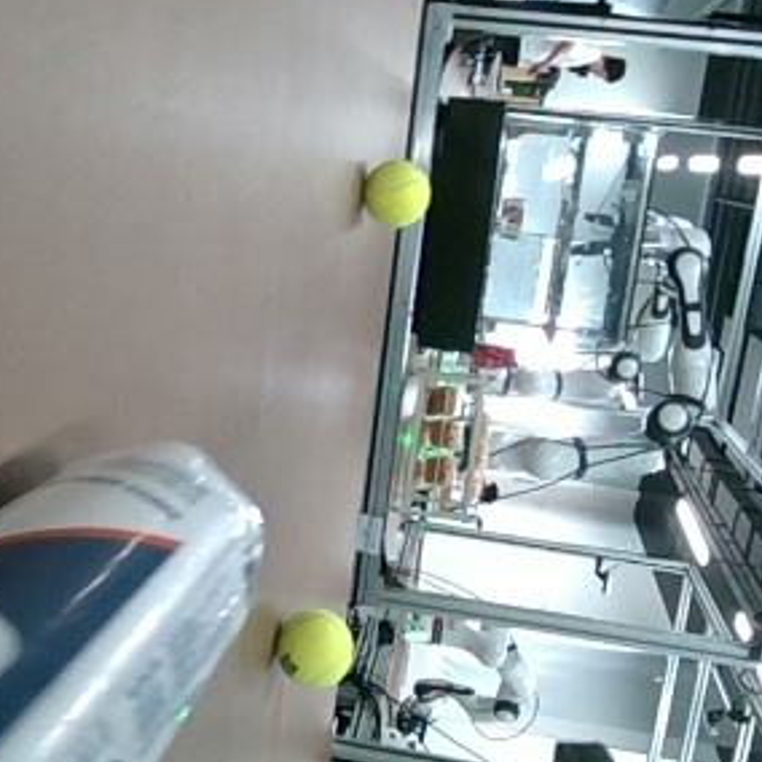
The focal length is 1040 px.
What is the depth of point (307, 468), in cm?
91.9
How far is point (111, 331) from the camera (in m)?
0.376
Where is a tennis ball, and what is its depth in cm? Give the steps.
Position in the image: (317, 647)
Endpoints: (315, 610), (315, 688)
Span in pixels = 688 - 610 = 78 px
Actual span ≈ 6.6 cm
Depth = focal length × actual span / span in pixels = 1040 × 6.6 / 78 = 88.0 cm
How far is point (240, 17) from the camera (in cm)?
49.4
